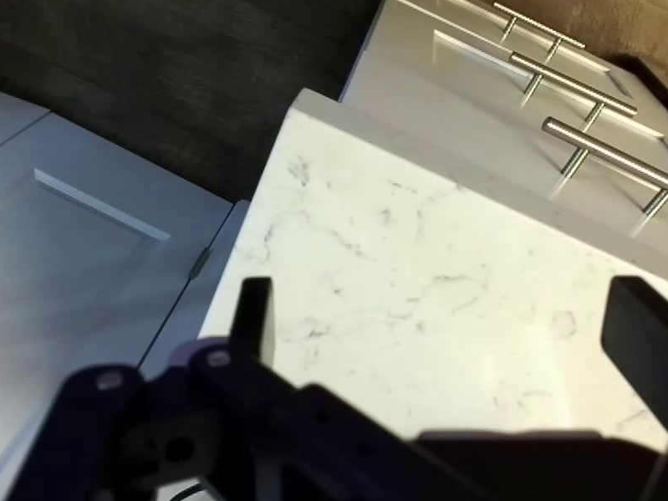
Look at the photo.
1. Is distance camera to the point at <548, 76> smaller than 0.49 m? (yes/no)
No.
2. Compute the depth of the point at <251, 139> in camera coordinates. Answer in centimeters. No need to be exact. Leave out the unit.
140
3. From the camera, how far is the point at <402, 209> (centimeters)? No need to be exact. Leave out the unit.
37
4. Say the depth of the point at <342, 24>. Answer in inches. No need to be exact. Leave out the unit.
48
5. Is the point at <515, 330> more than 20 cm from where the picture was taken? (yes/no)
Yes.
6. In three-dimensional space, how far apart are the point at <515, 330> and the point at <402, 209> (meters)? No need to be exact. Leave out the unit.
0.12
